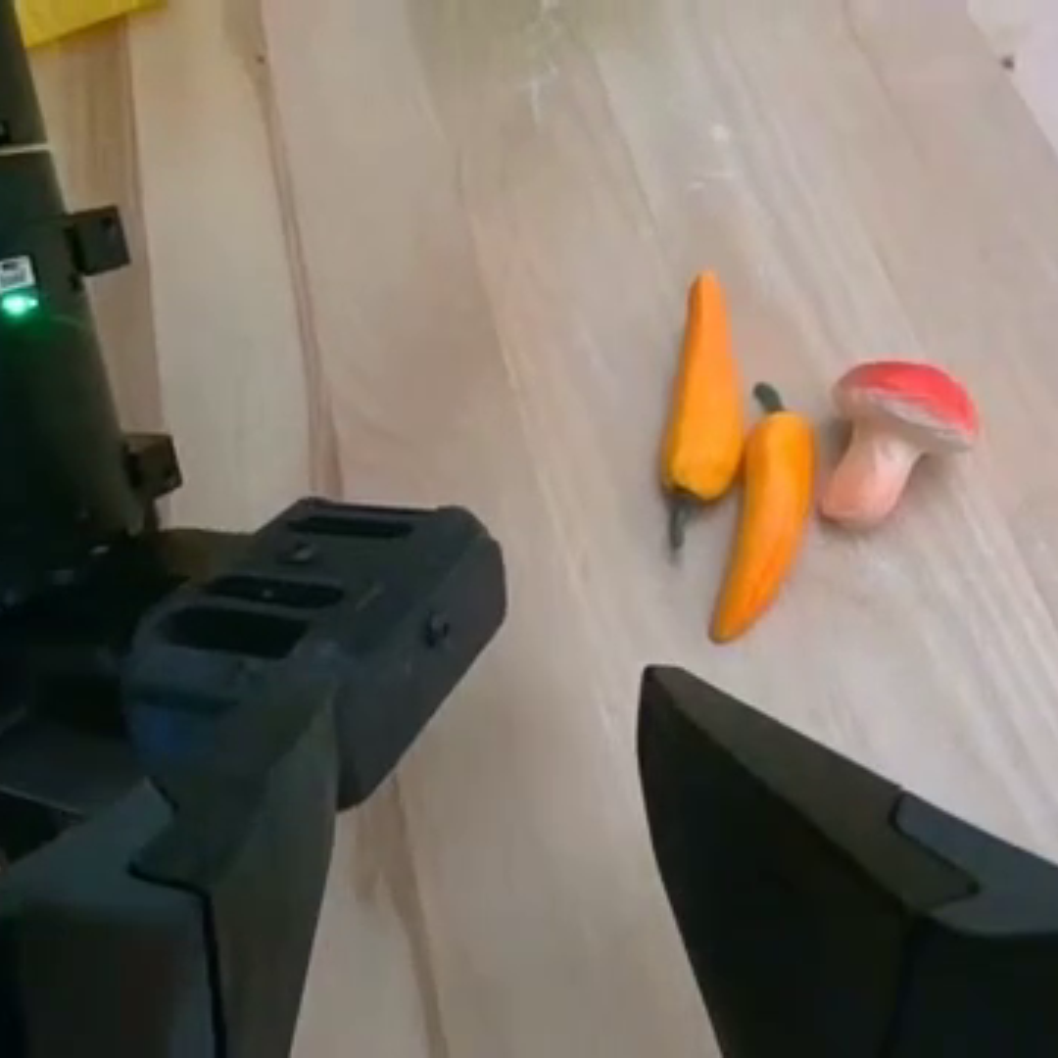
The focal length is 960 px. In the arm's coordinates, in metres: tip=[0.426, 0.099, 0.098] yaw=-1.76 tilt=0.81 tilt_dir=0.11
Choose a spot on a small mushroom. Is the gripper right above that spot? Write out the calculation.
Small mushroom: pixel (909, 409)
Spot straight below the gripper: (604, 807)
Error right in the picture ≈ 0.069 m
Error up in the picture ≈ 0.072 m
Picture right, in the arm's axes = (cos(yaw), sin(yaw)) = (cos(-1.76), sin(-1.76)) = (-0.188, -0.982)
Picture up, in the arm's axes = (-sin(yaw), cos(yaw)) = (0.982, -0.188)
Move = error right × picture right + error up × picture up = 0.069 × (-0.188, -0.982) + 0.072 × (0.982, -0.188) = (0.058, -0.081) m
Goal = tip + move = (0.426, 0.099) + (0.058, -0.081) = (0.484, 0.018) m
Distance to move = √(0.058² + (-0.081)²) = 0.100 m
Lined up (within 0.02 m)? 0.100 ≥ 0.02, so no
